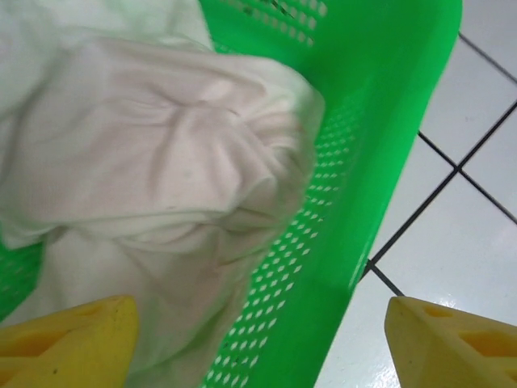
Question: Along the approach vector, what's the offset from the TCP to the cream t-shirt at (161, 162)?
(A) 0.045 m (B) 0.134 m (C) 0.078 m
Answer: C

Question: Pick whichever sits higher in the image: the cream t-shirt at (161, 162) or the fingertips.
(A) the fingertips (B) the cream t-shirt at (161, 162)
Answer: B

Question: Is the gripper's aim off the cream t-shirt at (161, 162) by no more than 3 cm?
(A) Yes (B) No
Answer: B

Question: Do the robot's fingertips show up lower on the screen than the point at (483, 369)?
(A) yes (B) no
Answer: B

